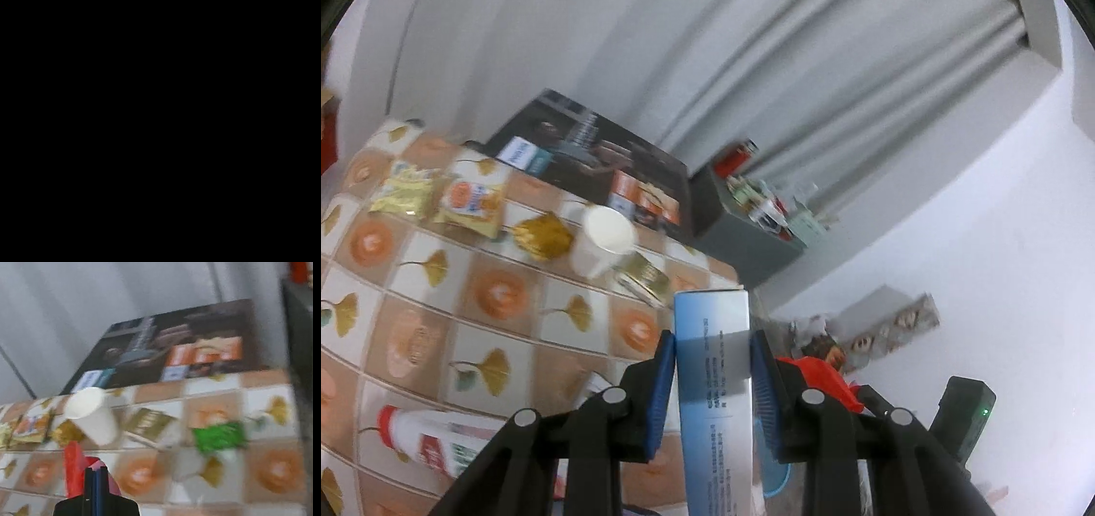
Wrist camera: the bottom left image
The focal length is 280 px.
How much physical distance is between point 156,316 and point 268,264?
0.461m

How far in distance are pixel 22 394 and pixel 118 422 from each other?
111.6 centimetres

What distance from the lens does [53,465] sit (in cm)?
44.9

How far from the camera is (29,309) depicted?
3.705 feet

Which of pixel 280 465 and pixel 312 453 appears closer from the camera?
pixel 280 465

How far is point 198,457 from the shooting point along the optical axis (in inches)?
14.82

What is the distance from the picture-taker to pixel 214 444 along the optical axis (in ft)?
1.251

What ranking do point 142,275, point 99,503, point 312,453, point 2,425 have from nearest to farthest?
point 99,503, point 2,425, point 312,453, point 142,275

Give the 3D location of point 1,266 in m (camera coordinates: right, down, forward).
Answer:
(-0.632, -0.548, 0.989)

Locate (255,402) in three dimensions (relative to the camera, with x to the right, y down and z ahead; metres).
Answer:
(0.153, 0.018, 0.415)

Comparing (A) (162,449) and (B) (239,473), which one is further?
(A) (162,449)

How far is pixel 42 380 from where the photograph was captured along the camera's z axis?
1385 mm

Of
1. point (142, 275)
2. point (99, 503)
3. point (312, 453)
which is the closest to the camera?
point (99, 503)

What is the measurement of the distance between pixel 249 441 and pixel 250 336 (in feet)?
1.231

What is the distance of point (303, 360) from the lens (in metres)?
0.939

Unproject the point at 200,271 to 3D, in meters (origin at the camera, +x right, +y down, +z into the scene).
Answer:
(0.163, -0.404, 0.907)

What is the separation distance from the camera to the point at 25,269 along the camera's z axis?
1.007 m

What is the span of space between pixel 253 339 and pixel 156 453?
1.362ft

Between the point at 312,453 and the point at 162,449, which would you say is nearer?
the point at 162,449

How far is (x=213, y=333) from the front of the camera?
0.742m

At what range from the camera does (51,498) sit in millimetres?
390

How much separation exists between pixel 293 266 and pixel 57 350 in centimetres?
109.3

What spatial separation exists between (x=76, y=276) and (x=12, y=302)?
0.337 m
